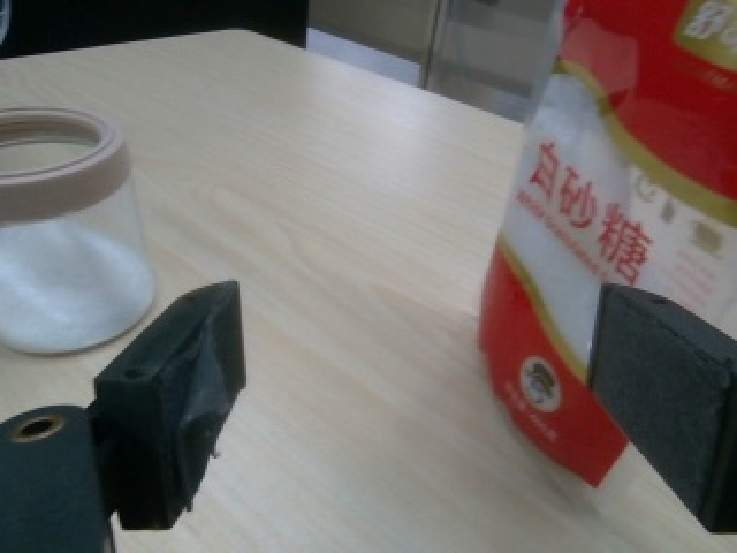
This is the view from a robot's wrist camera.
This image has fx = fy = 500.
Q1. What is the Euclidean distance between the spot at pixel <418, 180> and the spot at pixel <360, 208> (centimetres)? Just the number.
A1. 7

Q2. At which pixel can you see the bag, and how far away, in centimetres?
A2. <678, 197>, 14 cm

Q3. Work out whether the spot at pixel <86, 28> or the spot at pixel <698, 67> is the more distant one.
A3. spot at pixel <86, 28>

